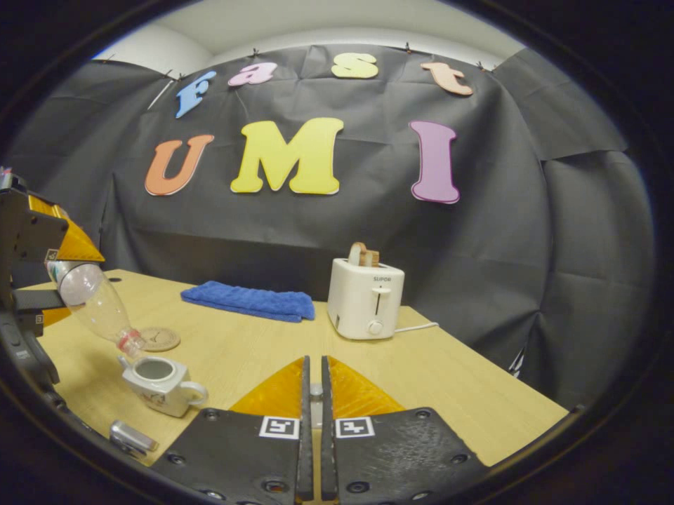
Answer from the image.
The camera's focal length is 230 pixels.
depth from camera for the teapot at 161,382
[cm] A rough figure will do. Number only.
13
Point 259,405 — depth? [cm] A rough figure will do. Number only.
7
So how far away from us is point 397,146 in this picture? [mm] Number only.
650
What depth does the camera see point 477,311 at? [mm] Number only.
643
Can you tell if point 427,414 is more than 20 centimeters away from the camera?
Nope.
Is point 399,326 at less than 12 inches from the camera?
Nope.
